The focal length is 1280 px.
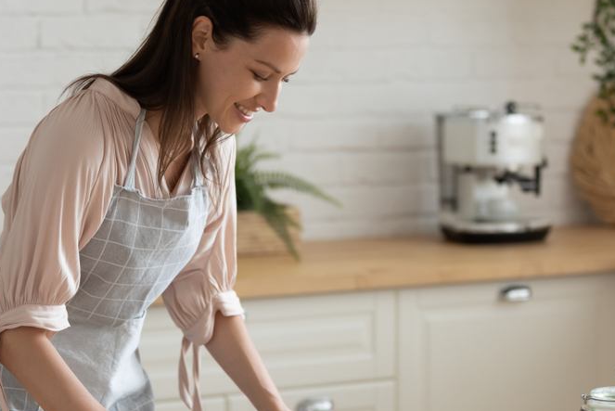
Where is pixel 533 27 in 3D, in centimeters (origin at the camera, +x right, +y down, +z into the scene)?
(73, -57, 411)

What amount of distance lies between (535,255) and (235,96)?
1.82 meters

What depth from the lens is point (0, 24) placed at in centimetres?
346

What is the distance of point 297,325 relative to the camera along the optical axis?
3120mm

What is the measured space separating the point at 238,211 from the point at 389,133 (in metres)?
0.70

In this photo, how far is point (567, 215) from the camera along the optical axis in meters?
4.21

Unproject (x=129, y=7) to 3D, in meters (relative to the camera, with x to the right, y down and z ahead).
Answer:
(-0.50, -0.55, 3.60)

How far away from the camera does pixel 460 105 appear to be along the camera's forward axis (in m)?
4.04

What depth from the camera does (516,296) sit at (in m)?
3.35

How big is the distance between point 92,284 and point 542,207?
2.54 meters

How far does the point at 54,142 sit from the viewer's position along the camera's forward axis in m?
1.70

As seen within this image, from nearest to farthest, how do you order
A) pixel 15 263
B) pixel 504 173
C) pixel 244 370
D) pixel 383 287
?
pixel 15 263 < pixel 244 370 < pixel 383 287 < pixel 504 173

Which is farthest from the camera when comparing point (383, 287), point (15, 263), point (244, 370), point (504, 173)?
point (504, 173)

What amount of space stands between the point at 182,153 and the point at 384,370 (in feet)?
4.83

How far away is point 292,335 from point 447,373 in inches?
18.4

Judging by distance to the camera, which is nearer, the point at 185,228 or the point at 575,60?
the point at 185,228

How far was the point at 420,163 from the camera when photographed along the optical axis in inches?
157

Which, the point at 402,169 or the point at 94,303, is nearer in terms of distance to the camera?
the point at 94,303

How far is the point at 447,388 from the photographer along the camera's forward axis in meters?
3.32

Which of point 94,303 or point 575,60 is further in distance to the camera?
point 575,60

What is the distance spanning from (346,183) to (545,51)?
817 mm

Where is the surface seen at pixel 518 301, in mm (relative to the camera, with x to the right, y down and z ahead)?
(557, 253, 3363)

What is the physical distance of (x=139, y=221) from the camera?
1830 millimetres
